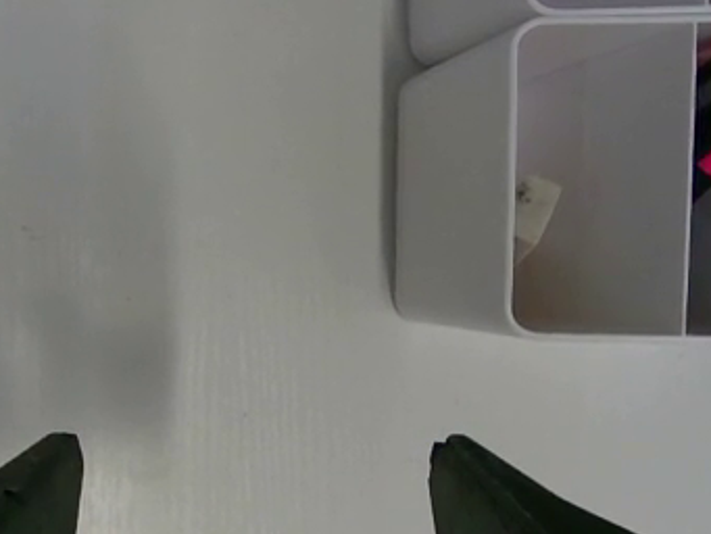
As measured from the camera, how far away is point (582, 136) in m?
0.294

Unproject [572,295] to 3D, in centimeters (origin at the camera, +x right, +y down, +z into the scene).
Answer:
(7.4, 1.0, 29.3)

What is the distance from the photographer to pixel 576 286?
0.293m

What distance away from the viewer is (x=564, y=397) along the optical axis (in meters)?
0.349

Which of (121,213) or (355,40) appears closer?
(121,213)

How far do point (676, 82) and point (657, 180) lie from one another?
29mm

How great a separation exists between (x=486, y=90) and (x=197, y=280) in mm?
112

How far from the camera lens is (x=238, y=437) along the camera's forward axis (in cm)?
28.4

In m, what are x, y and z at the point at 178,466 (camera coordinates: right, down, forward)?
(-0.061, 0.069, 0.274)

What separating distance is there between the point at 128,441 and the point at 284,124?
12.3 centimetres

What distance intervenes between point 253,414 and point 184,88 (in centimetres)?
11.4

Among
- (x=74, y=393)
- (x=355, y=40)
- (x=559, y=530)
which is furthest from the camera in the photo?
(x=355, y=40)

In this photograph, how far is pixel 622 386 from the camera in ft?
1.192

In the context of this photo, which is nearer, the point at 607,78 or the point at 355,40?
the point at 607,78

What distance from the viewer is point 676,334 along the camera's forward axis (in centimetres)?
25.3

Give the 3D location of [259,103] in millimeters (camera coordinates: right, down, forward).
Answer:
(-34, -57, 290)

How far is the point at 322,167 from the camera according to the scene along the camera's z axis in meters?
0.300

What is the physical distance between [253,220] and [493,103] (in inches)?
3.49

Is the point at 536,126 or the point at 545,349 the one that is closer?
the point at 536,126

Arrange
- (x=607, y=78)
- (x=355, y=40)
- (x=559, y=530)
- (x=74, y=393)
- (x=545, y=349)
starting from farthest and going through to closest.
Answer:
(x=545, y=349), (x=355, y=40), (x=607, y=78), (x=74, y=393), (x=559, y=530)

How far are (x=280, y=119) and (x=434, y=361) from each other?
10.9 centimetres

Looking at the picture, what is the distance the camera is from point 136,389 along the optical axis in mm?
268

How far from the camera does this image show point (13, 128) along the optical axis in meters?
0.251
